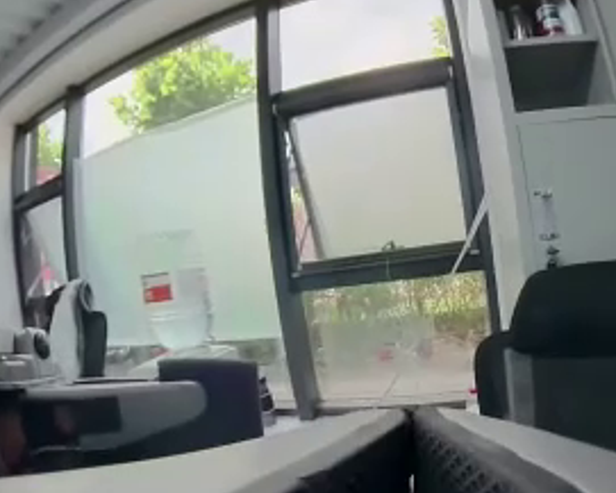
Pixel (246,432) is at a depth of 20 cm.
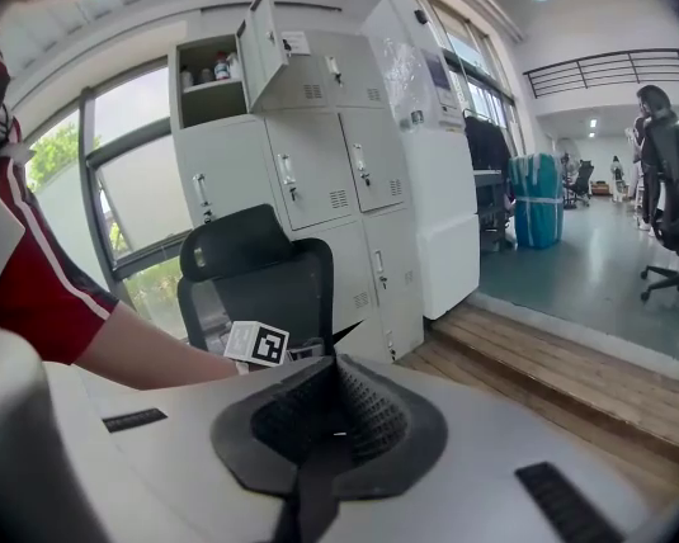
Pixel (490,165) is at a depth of 154 cm.
